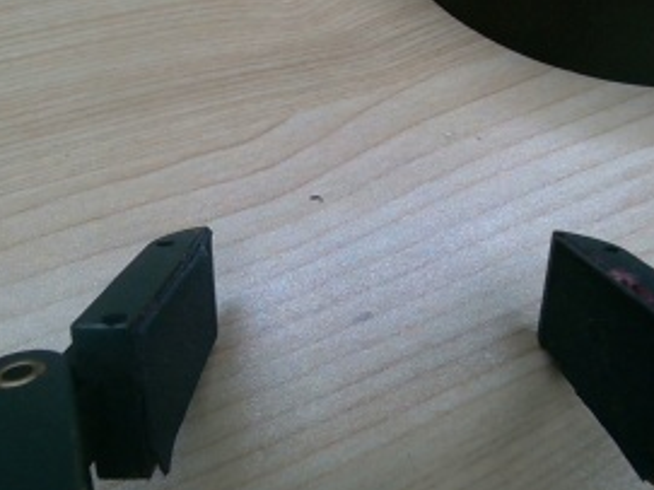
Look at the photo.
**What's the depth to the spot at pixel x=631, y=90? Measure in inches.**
5.6 in.

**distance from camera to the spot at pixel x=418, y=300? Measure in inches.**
4.5 in.

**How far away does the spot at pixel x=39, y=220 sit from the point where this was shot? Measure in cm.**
12.3 cm.

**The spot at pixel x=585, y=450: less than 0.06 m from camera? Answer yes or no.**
No.

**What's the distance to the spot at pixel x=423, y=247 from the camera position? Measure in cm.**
12.1 cm.

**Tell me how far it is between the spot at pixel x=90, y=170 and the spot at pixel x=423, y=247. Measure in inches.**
3.3 in.

